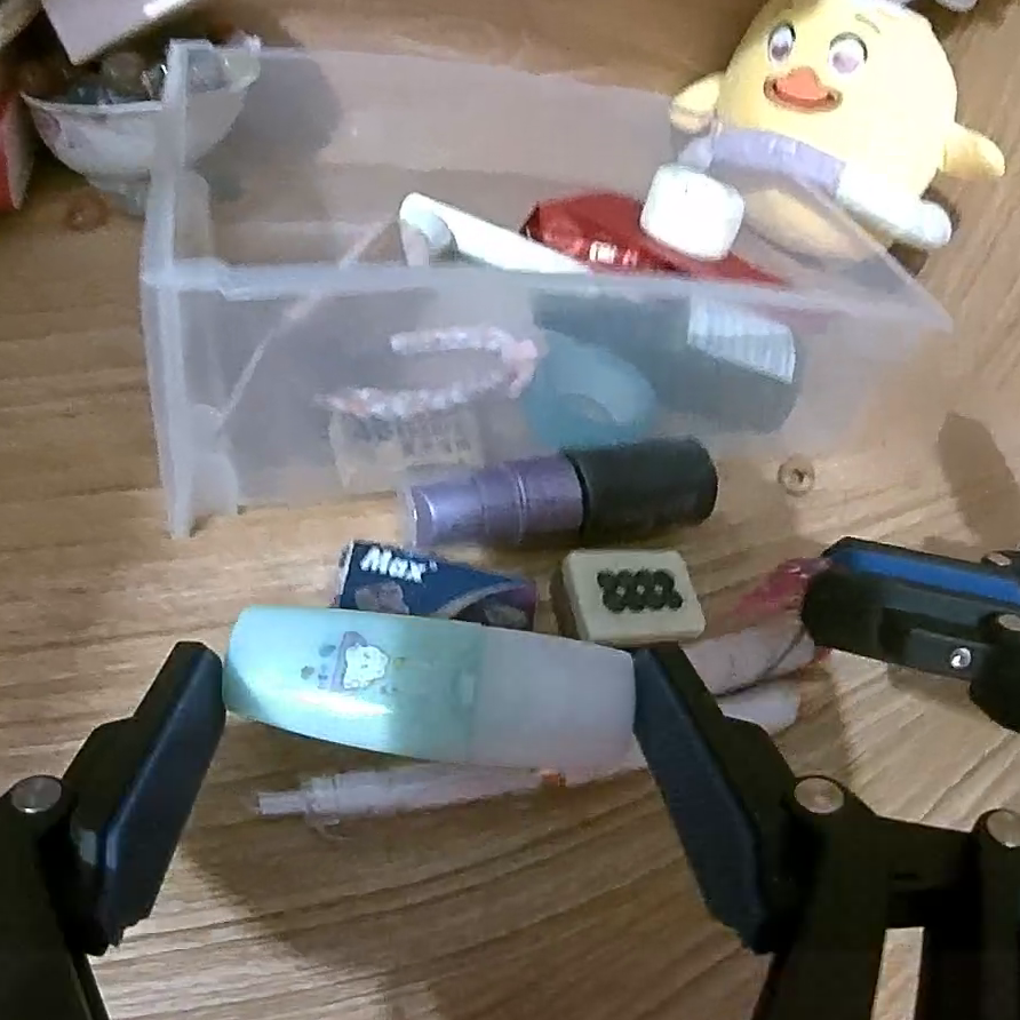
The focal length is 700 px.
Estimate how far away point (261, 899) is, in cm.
11.8
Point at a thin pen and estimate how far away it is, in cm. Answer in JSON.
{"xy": [408, 782], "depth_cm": 13.0}
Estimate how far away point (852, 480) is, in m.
0.243
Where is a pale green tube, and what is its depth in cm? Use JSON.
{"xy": [425, 693], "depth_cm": 11.1}
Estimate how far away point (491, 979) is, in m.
0.114
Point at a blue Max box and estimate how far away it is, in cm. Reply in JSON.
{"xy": [431, 588], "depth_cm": 16.7}
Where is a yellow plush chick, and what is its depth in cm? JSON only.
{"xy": [831, 102], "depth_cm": 29.5}
